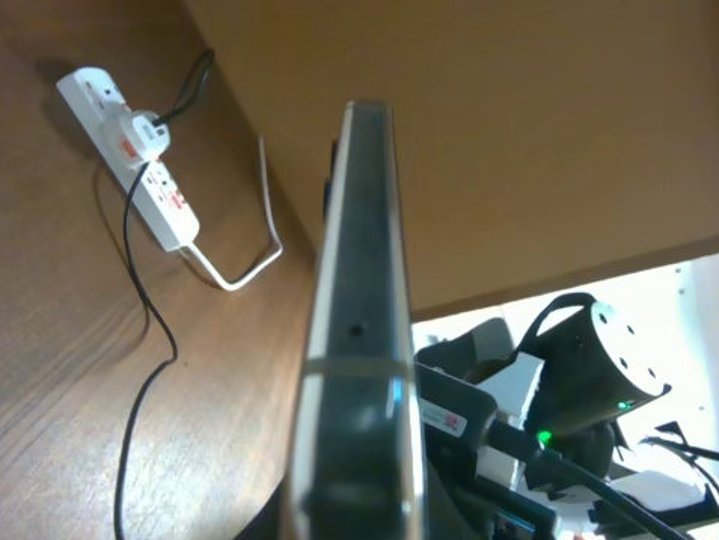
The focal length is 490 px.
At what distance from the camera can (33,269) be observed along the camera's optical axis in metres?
0.41

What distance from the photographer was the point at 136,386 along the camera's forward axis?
468 millimetres

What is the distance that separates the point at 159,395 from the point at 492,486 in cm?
37.6

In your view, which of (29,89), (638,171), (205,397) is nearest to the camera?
(29,89)

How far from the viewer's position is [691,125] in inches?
30.27

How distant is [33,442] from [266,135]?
0.67m

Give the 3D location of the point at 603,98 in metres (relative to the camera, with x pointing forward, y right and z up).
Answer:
(0.774, 0.394, 0.276)

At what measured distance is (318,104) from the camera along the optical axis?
34.13 inches

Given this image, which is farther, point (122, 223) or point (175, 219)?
point (175, 219)

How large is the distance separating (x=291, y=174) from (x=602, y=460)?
76.0cm

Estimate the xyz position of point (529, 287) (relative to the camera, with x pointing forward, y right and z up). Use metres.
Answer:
(0.948, 0.333, -0.034)

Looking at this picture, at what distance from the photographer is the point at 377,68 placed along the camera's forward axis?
819mm

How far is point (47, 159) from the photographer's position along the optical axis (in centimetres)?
45.8

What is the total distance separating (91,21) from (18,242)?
0.33 meters

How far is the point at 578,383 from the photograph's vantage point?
0.25m

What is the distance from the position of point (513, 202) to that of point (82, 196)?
0.68 metres

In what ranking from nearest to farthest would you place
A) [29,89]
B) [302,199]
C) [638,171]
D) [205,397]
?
[29,89] < [205,397] < [638,171] < [302,199]

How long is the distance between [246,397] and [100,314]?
231 mm

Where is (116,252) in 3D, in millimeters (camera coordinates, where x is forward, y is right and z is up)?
(501, -246, 18)

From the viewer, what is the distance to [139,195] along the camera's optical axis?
539mm

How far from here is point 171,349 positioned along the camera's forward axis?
1.732 feet

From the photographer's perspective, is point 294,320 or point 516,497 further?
point 294,320
